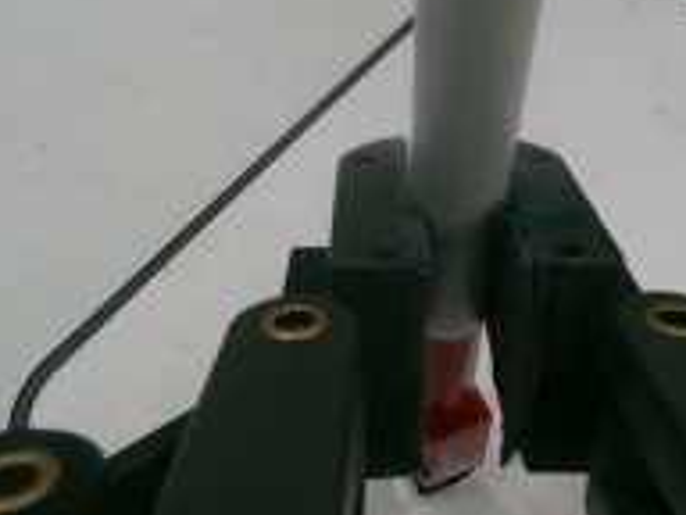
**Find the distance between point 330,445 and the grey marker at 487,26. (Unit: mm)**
A straight line from point 330,445 to the grey marker at 487,26 would be 43 mm long.

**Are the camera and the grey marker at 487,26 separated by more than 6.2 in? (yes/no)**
no

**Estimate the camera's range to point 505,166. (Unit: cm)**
The z-distance from the camera to point 505,166 is 9.1 cm.

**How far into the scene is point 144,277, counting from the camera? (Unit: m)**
Point 144,277 has a depth from the camera of 0.165 m.

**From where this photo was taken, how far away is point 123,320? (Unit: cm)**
The camera sees point 123,320 at a depth of 15.8 cm.

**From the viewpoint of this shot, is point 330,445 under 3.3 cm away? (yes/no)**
no

